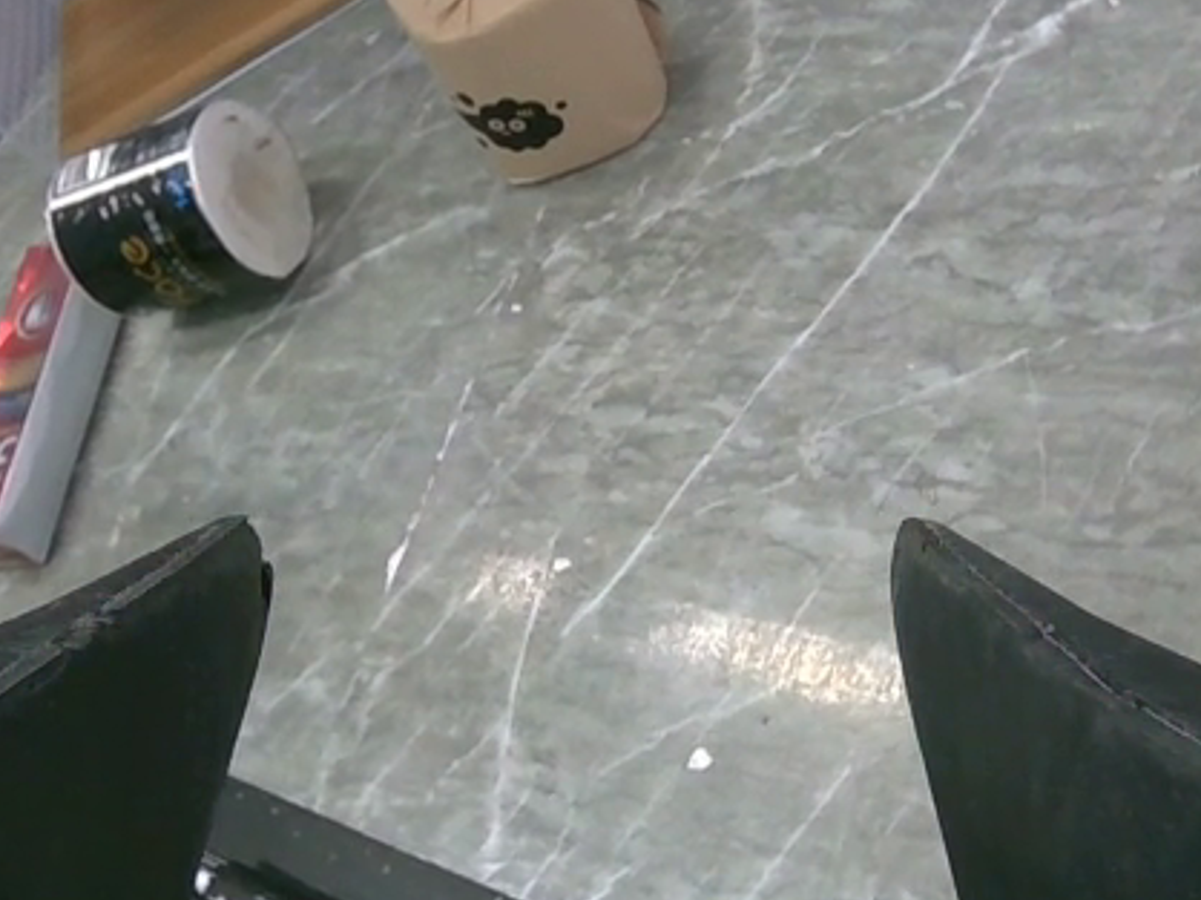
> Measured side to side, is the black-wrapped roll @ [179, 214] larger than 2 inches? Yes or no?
yes
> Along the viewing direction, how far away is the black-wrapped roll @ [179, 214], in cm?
around 57.4 centimetres
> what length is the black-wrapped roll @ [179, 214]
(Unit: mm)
around 136 millimetres
